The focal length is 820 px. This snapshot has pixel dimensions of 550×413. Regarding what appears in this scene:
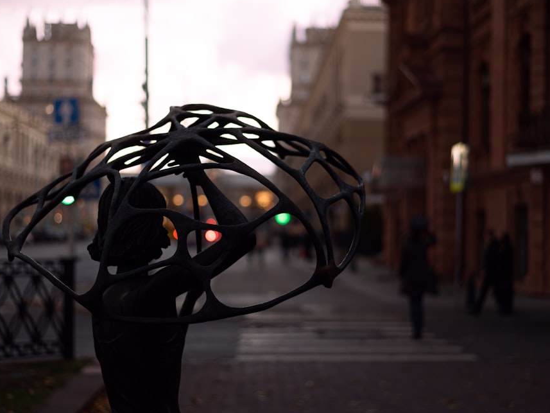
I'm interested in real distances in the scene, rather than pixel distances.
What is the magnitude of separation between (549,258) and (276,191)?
1989 cm

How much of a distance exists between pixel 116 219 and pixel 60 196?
1.51ft

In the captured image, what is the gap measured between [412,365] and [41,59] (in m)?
21.6

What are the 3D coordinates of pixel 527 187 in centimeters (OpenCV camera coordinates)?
(693, -51, 2263)

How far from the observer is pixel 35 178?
3284cm

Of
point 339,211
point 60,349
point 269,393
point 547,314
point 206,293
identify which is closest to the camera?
point 206,293

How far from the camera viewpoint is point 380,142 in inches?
2112

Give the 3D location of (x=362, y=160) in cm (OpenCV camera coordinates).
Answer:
(567, -296, 5330)

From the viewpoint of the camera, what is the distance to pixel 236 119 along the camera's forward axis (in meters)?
3.39

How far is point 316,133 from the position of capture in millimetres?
79529

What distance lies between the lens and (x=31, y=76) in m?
30.8

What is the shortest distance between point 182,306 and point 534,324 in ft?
44.4

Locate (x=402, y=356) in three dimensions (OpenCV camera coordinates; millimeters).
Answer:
(1799, 2116, 11562)

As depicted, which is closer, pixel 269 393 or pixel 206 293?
pixel 206 293

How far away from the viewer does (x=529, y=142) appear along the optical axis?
21466mm

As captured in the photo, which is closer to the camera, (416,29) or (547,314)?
(547,314)

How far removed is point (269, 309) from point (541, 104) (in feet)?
30.6

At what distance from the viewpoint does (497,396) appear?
8720mm

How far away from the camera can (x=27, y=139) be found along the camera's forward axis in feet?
112

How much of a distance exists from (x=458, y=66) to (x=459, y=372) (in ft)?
63.7

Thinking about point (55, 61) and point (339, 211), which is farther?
point (339, 211)

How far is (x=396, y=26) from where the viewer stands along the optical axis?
3605 centimetres

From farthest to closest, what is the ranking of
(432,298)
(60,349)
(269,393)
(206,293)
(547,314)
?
(432,298) > (547,314) > (60,349) > (269,393) > (206,293)
